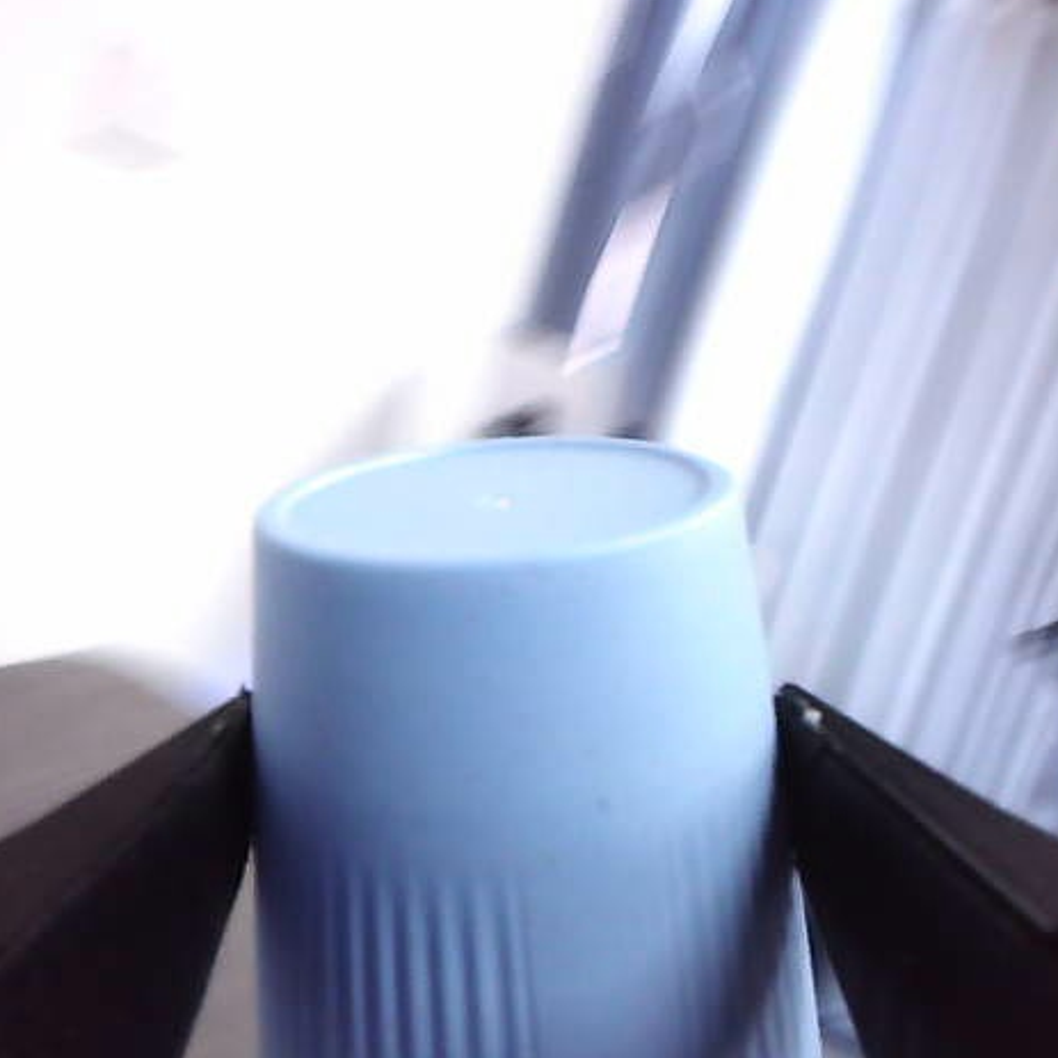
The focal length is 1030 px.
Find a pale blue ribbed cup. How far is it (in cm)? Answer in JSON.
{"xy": [513, 718], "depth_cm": 9.8}
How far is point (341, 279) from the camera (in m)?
1.051
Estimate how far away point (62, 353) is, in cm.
82.1
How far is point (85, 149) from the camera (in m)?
0.768
